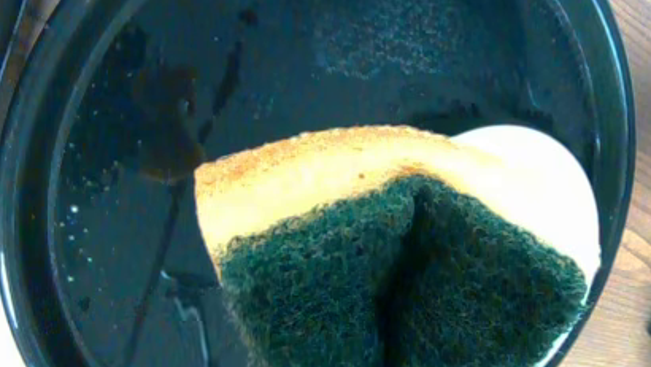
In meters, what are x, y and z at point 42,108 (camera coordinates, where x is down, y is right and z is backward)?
(-0.029, -0.111, -0.217)

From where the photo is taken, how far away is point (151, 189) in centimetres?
24.5

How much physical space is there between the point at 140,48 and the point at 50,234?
8.9cm

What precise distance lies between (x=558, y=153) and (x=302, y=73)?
172mm

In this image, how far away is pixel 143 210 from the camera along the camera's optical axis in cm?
24.6

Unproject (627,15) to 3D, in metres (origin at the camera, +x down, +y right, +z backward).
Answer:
(-0.114, 0.205, -0.331)

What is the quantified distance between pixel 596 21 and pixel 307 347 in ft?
0.972

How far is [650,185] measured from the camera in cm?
38.2

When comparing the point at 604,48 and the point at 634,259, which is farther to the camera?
the point at 634,259

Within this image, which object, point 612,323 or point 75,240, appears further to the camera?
point 612,323

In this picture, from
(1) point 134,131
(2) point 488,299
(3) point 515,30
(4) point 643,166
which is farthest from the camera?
(4) point 643,166

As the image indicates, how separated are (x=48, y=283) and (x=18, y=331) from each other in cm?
2.2

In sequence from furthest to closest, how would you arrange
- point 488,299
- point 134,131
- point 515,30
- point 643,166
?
point 643,166
point 515,30
point 134,131
point 488,299

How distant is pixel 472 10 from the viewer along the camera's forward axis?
11.06 inches

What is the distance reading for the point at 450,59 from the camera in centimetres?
28.4

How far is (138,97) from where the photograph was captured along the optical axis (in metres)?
0.235

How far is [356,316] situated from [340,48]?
199 millimetres

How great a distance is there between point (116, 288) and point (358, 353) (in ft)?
0.646

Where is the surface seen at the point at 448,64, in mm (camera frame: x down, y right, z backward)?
(-66, 69, -285)

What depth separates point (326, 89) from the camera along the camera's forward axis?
10.39 inches

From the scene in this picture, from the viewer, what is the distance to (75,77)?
222 mm

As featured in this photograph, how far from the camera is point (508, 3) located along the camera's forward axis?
0.285 m

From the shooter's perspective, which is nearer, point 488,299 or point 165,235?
point 488,299
